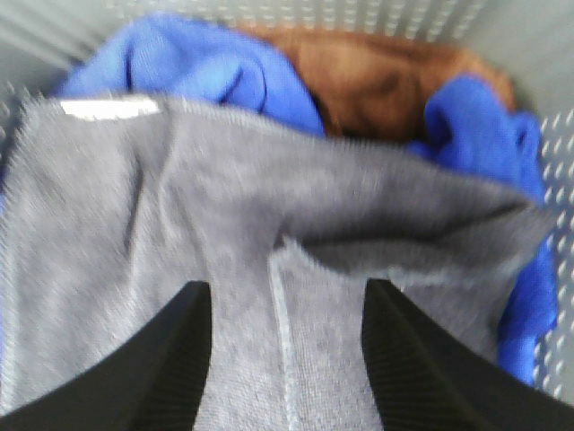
Query: how far is the bright blue cloth at (198, 67) away from the gripper tips
Result: Distance from the claw tips to the bright blue cloth at (198, 67) is estimated at 0.129 m.
Query: How far forward of the tool tip is the brown cloth at (377, 81), along the tool axis?
Result: In the gripper's forward direction, the gap from the tips to the brown cloth at (377, 81) measures 0.125 m.
Query: Is the target, the brown cloth at (377, 81), left or right of where the fingers are?
Result: For alignment with the brown cloth at (377, 81), the direction of travel is right.
Query: The grey-lavender towel at (180, 225) left of the gripper?
Result: yes
